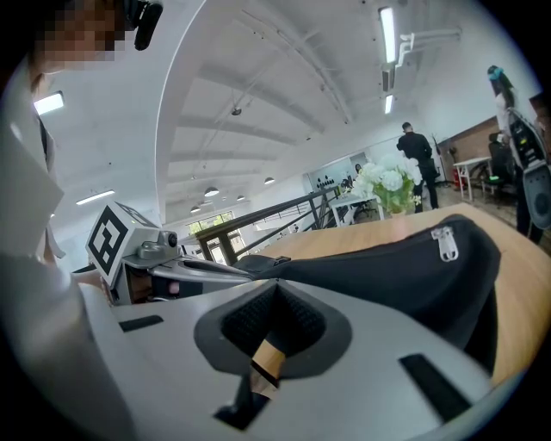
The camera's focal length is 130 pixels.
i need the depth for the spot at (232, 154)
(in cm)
Approximately 454.8cm

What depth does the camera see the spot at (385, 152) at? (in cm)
Approximately 375.0cm

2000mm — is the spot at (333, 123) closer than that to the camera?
No

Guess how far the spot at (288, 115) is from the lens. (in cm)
Approximately 346.7cm

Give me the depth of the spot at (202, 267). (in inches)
Approximately 5.9in

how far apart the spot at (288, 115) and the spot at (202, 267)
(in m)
Approximately 4.665m

